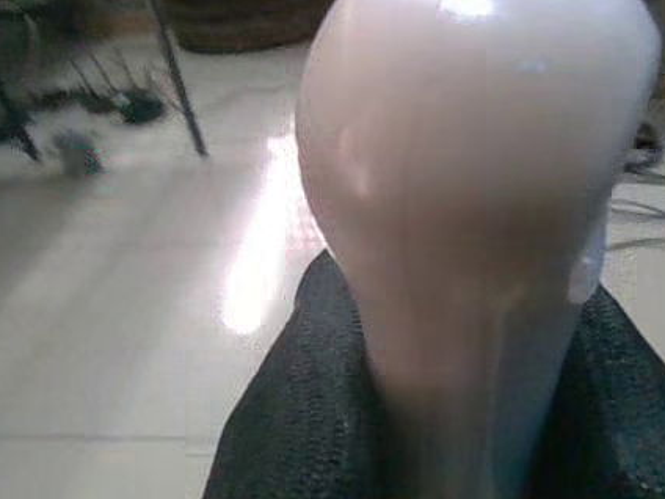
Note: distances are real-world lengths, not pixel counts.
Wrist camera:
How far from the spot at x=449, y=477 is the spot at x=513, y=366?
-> 18 mm
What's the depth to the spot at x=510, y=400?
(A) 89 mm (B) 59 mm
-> B
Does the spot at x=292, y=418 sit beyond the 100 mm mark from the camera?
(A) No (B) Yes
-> A
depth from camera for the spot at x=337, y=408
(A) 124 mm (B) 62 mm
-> B
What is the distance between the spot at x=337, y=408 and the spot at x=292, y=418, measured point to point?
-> 4 mm
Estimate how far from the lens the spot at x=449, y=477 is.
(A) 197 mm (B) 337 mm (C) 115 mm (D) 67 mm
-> D
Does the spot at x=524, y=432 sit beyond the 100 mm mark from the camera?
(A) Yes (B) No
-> B
